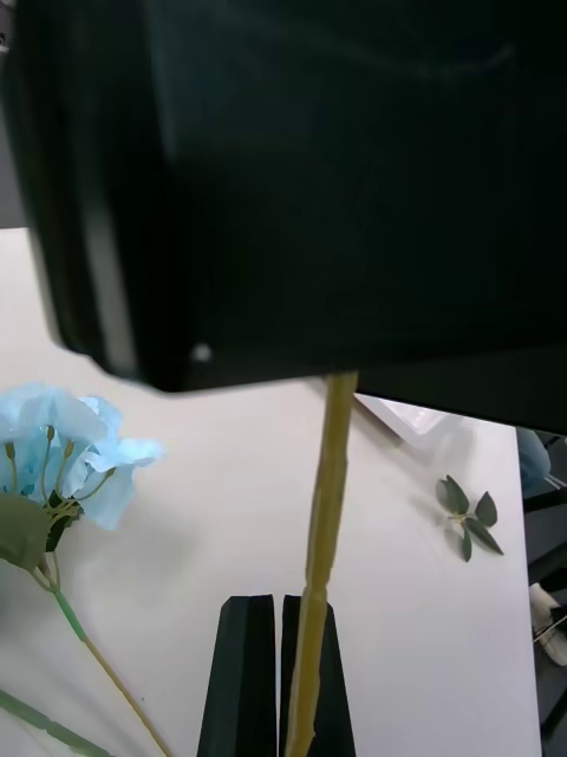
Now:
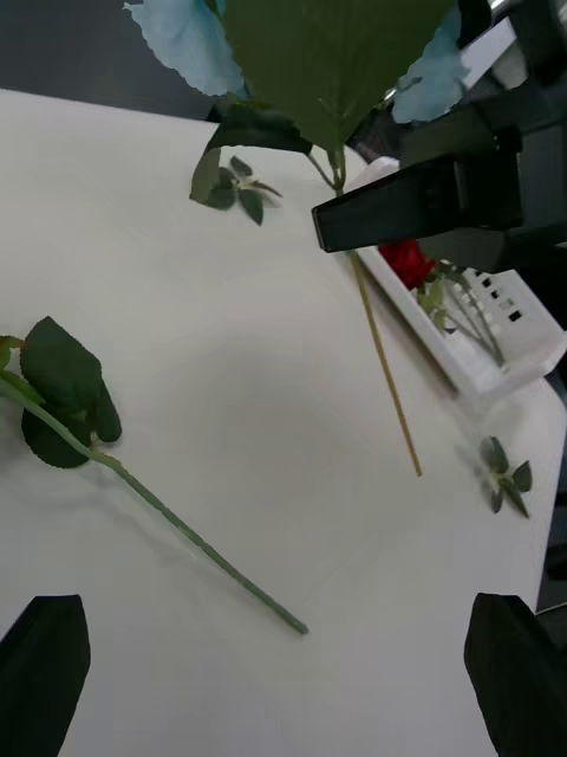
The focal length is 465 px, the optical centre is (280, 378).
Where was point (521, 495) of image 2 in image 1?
[489, 530]
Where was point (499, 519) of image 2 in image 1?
[471, 568]
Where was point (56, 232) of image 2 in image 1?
out of view
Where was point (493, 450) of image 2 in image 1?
[449, 490]
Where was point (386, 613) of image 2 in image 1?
[369, 732]
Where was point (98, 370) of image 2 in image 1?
out of view
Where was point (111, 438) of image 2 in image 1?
out of view
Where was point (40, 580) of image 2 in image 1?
out of view
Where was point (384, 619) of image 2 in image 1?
[368, 741]
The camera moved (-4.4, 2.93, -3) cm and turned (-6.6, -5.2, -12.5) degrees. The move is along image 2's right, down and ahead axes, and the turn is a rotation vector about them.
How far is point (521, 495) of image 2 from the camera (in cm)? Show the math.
Match in image 1: (489, 530)
Lens distortion: small
Without the rotation = (489, 530) rotated by (6.6, 5.2, 12.5) degrees = (500, 524)
Parallax in y = 524 - 495 = 29 px
Pixels from centre = 524 - 378 = 146 px
Depth = (focal length * move down - pixels from centre * move ahead) / parallax = (465 * 2.93 - 146 * (-3)) / 29 = (1362.45 - (-438)) / 29 = 1800.45 / 29 = 62.1 cm
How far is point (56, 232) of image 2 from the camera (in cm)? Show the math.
Match in image 1: out of view, so can't triangulate
Estimated depth: about 37.5 cm
